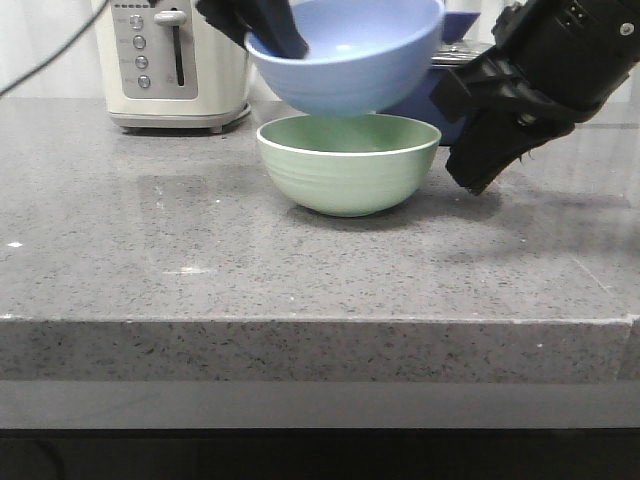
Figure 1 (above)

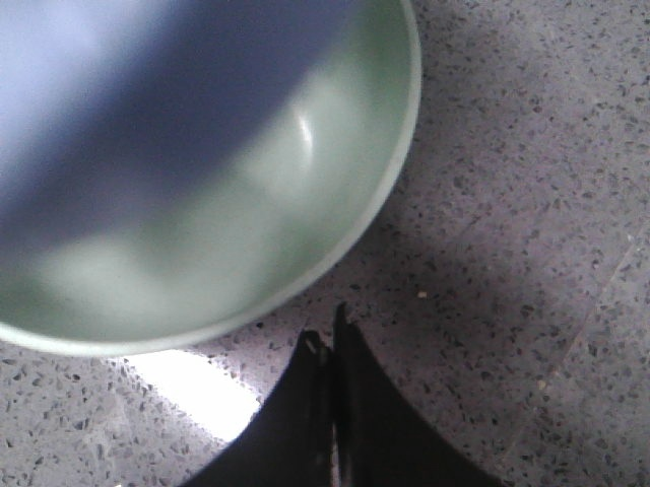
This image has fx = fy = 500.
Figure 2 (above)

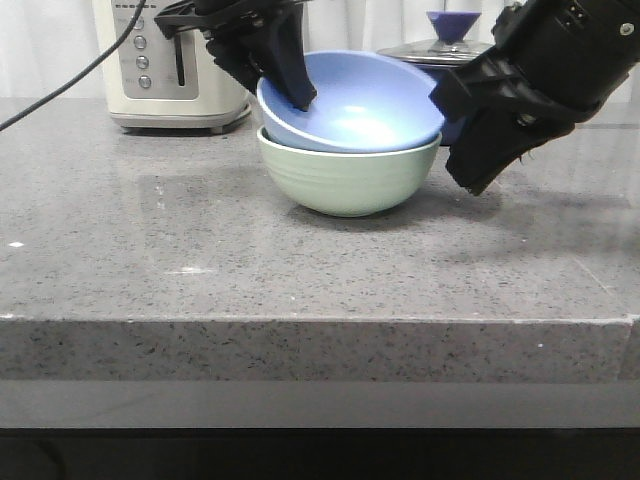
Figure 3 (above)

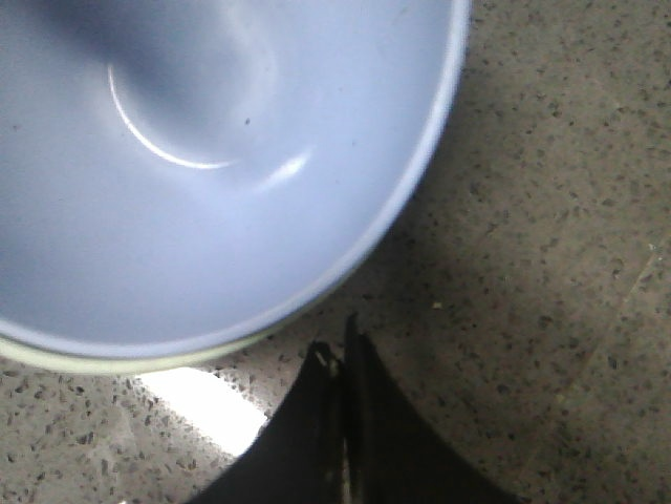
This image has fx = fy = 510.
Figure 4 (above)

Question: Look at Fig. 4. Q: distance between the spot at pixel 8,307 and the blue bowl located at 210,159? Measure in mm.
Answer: ~65 millimetres

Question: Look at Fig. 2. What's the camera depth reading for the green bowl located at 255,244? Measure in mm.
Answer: ~154 millimetres

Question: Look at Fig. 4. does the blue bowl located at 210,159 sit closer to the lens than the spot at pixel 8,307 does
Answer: No

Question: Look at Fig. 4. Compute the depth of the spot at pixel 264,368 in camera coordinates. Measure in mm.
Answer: ~147 millimetres

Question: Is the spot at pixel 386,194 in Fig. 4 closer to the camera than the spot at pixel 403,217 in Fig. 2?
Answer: Yes

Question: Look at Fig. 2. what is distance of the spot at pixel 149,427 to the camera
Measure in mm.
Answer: ~143 millimetres

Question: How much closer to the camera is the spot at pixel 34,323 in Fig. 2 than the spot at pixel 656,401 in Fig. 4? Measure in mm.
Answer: 38 millimetres

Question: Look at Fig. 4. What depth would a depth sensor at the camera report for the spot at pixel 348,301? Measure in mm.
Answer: ~151 millimetres

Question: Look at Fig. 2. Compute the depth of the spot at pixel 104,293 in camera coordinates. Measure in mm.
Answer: ~147 millimetres

